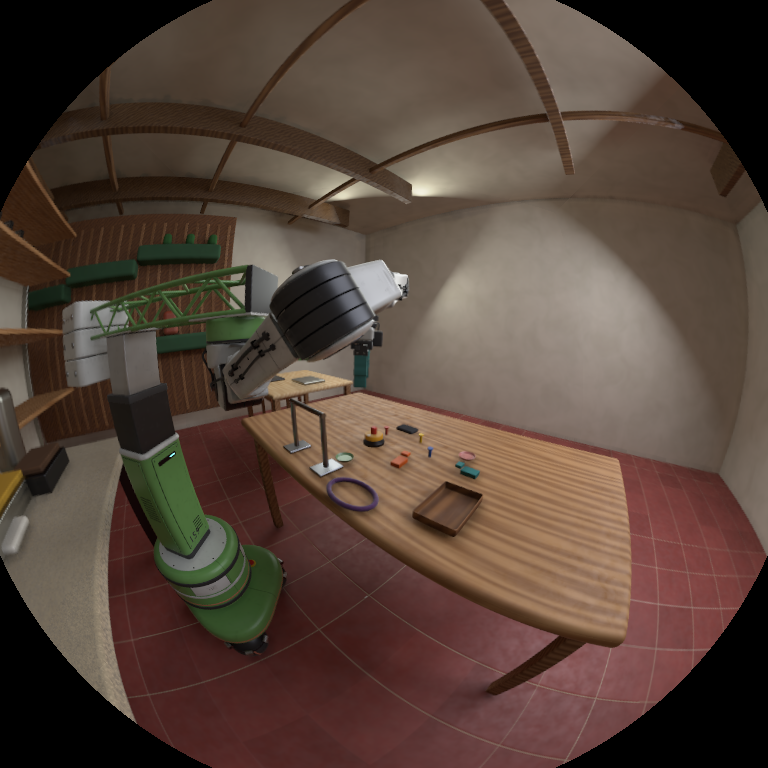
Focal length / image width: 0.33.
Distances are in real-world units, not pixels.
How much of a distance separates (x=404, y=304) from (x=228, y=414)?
3.325 metres

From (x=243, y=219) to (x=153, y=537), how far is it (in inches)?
153.85

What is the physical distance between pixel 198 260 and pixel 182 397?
62.03 inches

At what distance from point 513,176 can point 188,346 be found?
4.088 meters

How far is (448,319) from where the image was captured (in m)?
3.643

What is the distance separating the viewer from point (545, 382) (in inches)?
109.89

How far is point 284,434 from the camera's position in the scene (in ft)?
3.554

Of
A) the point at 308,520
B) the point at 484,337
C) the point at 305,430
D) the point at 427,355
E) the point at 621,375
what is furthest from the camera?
the point at 427,355

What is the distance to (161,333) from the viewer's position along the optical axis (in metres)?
2.007

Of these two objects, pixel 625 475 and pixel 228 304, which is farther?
pixel 625 475

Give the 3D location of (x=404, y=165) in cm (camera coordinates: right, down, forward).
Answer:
(22.9, -244.5, 209.0)

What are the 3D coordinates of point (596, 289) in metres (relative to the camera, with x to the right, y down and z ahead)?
(2.527, -1.124, 2.117)

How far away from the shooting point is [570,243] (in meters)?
2.197

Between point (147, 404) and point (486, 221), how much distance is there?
3991 millimetres

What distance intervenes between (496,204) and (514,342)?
2022 mm

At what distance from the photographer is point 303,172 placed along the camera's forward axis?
2132 mm

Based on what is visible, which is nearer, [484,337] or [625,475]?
[625,475]

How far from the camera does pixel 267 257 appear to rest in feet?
10.597

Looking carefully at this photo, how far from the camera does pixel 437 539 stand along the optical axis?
515mm

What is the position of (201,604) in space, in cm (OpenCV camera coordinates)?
(-68.1, 82.3, 50.5)

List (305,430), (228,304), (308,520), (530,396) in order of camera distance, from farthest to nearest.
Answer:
(530,396), (308,520), (305,430), (228,304)

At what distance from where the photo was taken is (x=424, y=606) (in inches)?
35.02

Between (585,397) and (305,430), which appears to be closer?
(305,430)
